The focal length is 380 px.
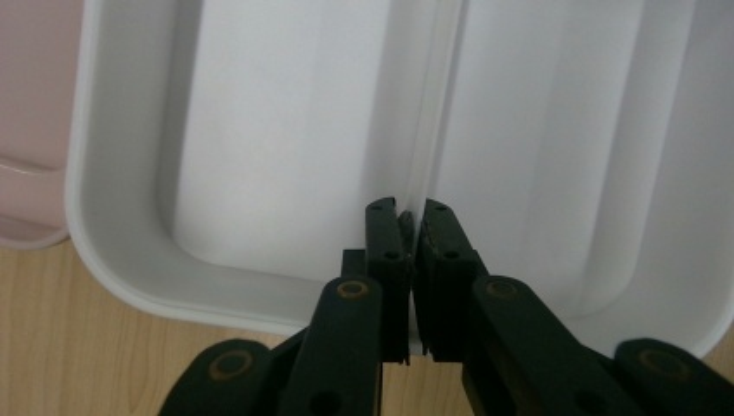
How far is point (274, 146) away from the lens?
0.186m

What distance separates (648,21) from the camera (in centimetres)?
18.8

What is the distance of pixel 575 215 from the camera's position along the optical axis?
19.6cm

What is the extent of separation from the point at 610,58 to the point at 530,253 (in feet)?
0.352

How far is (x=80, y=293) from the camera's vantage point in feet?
0.770

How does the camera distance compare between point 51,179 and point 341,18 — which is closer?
point 51,179

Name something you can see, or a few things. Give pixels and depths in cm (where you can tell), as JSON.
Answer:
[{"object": "dividing wall", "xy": [433, 130]}, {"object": "box", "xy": [30, 104], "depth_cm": 13.9}]

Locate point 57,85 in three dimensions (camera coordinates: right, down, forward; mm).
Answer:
(-116, -46, 139)

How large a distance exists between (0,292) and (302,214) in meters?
0.210

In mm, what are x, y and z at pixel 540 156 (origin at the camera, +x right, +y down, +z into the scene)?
(89, -27, 193)

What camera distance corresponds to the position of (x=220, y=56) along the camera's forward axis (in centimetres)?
18.1

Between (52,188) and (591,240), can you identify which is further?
(591,240)

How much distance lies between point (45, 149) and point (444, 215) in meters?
0.146

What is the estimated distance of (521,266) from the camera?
0.647ft

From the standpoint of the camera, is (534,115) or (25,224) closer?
(25,224)

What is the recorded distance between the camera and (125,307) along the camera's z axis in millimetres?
235

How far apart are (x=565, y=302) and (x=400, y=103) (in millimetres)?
136

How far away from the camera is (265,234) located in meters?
0.189
